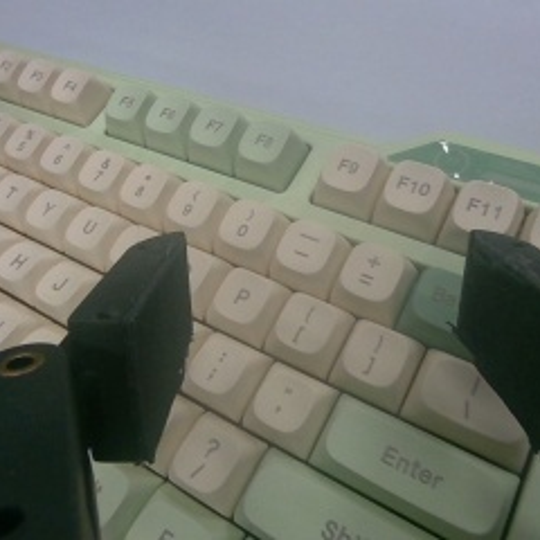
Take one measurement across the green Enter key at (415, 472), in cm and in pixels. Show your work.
True span ≈ 1.7 cm
Endpoints: (397, 512), (433, 437)
Span in pixels = √((433 − 397)² + (512 − 437)²) = 83 px
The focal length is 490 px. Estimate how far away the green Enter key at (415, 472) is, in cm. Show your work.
Distance from the camera = focal length × true span ÷ span in pixels = 490 × 1.7 ÷ 83 = 10.0 cm
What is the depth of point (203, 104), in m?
0.16
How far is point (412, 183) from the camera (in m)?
0.13
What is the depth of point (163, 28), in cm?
26.1
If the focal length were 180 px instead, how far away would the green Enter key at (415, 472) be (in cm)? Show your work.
Distance from the camera = focal length × true span ÷ span in pixels = 180 × 1.7 ÷ 83 = 3.7 cm
